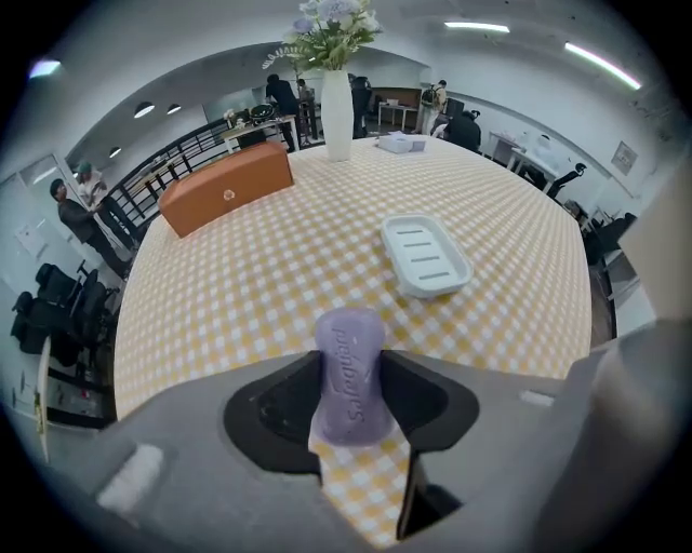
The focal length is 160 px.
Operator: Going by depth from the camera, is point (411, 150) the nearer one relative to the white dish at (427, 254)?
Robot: No.
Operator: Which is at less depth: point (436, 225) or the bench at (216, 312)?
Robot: The bench at (216, 312) sits closer.
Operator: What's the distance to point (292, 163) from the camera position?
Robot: The camera is 39.2 cm from point (292, 163).
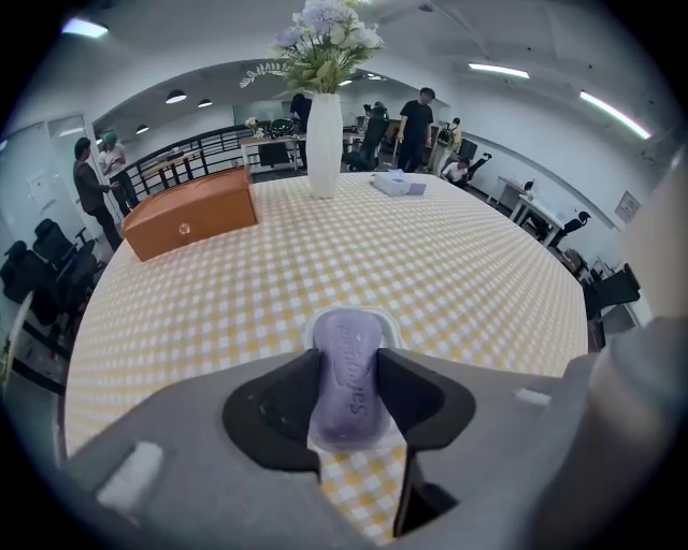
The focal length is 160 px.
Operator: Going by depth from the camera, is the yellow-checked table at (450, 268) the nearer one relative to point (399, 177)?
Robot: Yes.
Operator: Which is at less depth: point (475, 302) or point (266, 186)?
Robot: Point (475, 302) sits closer.
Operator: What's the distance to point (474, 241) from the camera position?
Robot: The camera is 30.3 cm from point (474, 241).
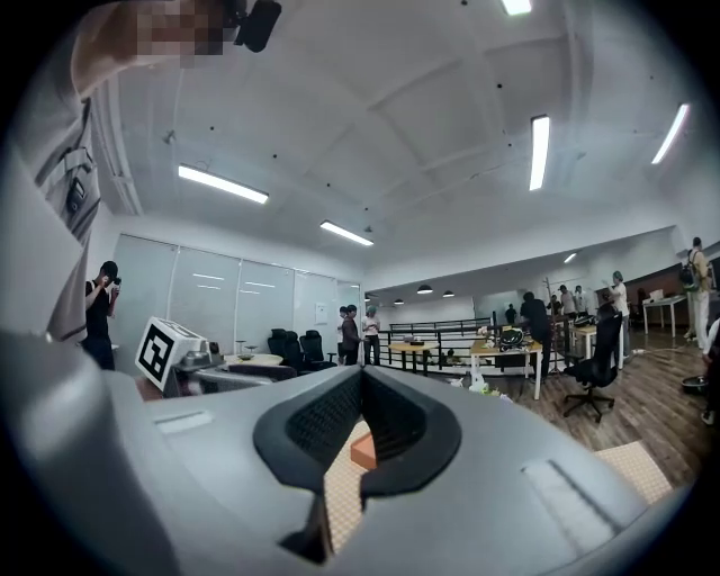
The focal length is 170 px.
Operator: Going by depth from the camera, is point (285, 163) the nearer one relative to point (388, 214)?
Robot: Yes.
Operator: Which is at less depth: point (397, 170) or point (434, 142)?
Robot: Point (434, 142) sits closer.
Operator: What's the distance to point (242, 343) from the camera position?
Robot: The camera is 251.0 cm from point (242, 343).
